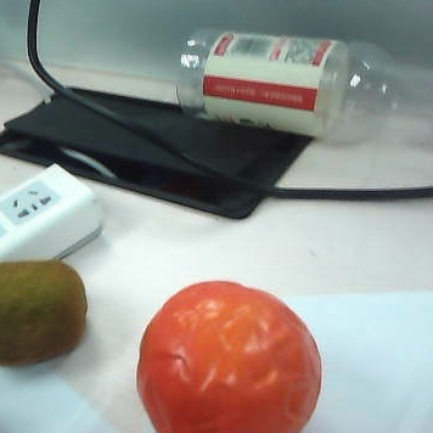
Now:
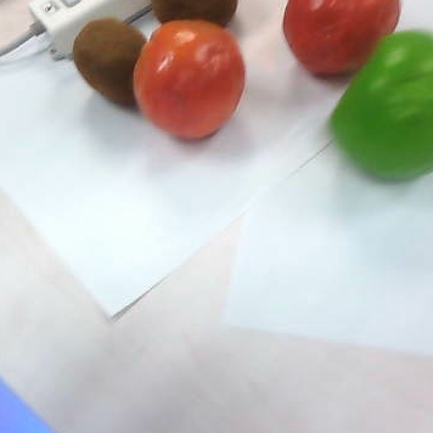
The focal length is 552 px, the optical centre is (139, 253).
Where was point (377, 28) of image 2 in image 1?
[286, 422]
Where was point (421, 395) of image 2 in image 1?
out of view
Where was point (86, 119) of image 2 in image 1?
out of view
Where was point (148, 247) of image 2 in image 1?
out of view
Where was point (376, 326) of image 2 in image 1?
out of view
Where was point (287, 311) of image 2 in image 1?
out of view
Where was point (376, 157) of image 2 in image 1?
out of view
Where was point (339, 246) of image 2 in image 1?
out of view
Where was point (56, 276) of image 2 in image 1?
out of view
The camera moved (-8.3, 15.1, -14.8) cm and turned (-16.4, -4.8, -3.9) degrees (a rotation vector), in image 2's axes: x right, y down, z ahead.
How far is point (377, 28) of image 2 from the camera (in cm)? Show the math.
Same point in image 1: (286, 422)
Lens distortion: small
With the camera's turn undone = (286, 422) rotated by (16.4, 4.8, 3.9) degrees = (322, 272)
Parallax in y = 272 - 28 = 244 px
Pixels from centre = 272 - 253 = 19 px
Depth = (focal length × move down - pixels from centre × move ahead) / parallax = (552 × 15.1 - 19 × (-14.8)) / 244 = (8335.2 - (-281.2)) / 244 = 8616.4 / 244 = 35.3 cm
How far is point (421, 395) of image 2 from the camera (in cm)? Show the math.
Same point in image 1: out of view, so can't triangulate
Depth by eye ≈ 28.3 cm
